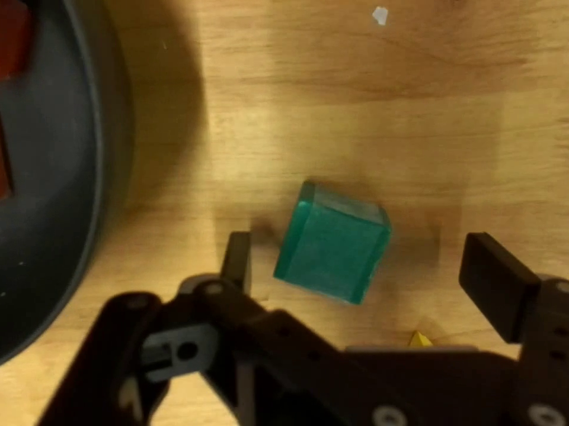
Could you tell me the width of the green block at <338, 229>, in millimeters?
A grasp on the green block at <338, 229> requires a jaw opening of about 33 mm.
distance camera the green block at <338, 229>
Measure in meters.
In camera coordinates, the green block at <338, 229> has a depth of 0.148 m.
